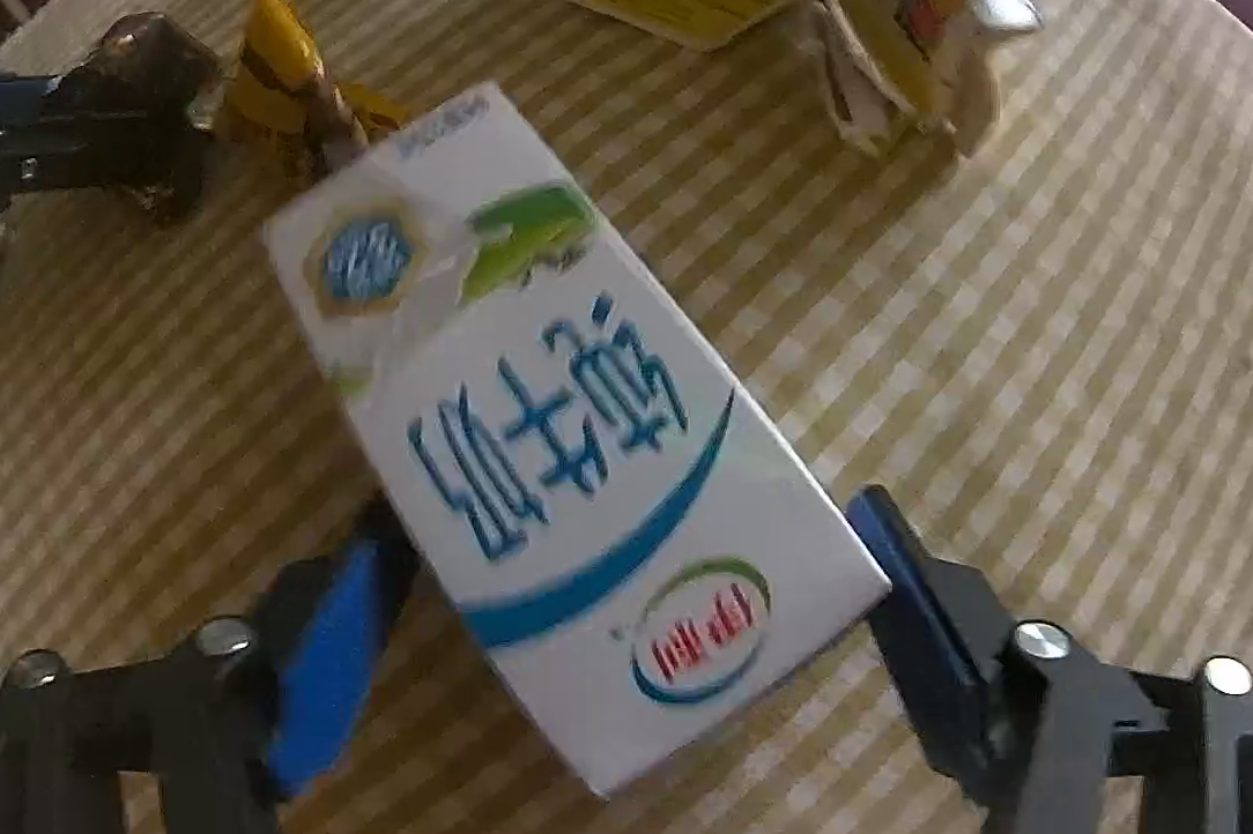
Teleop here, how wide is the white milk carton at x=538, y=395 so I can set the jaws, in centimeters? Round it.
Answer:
5 cm
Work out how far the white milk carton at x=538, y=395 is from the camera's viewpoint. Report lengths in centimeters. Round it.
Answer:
9 cm
